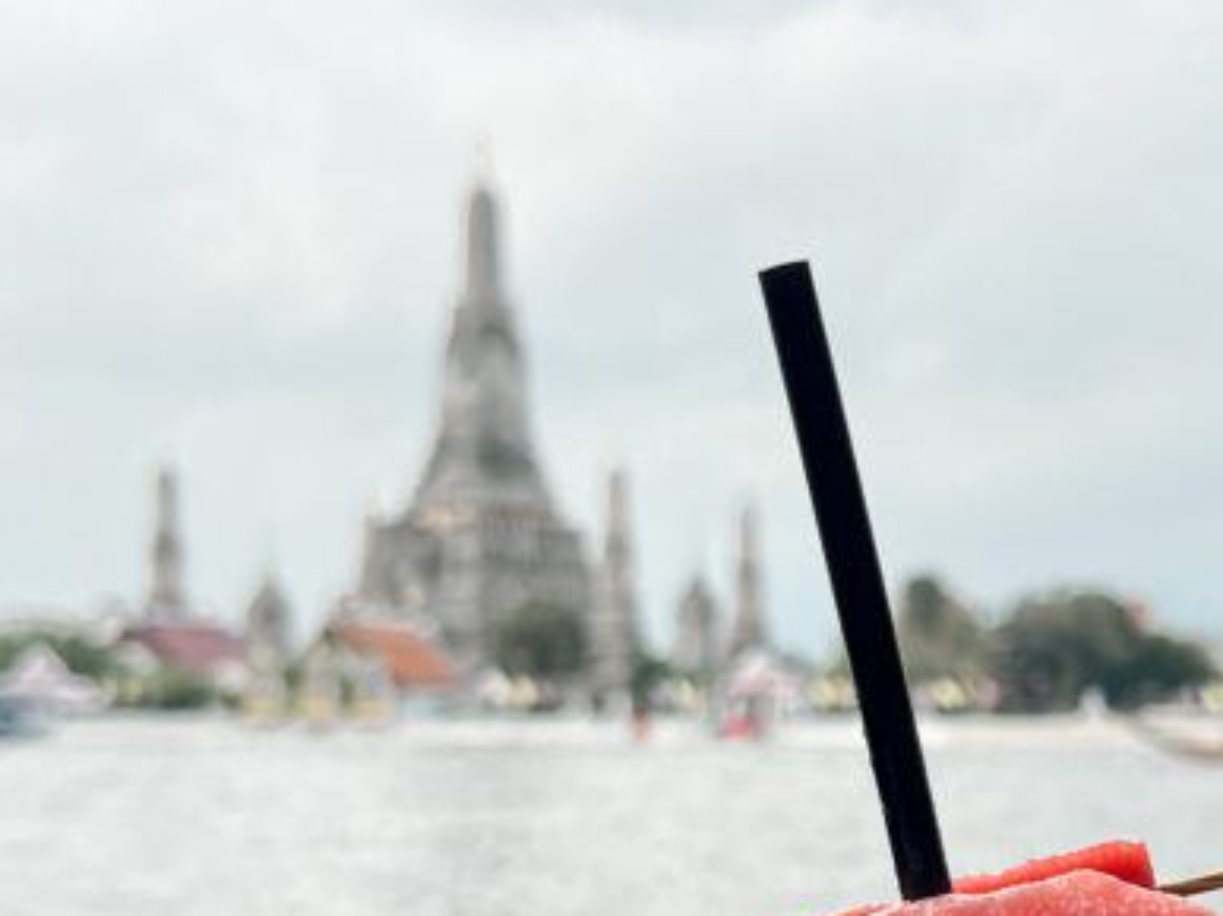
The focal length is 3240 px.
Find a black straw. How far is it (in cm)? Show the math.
Position in the image: (854, 582)
Opposite edges: (785, 266), (927, 889)
Size in pixels = sqrt((927 - 785)^2 + (889 - 266)^2) = 639 px
Physical size ≈ 9.0 cm
Distance from the camera = focal length * physical size / size in pixels = 3240 * 9.0 / 639 = 45.6 cm
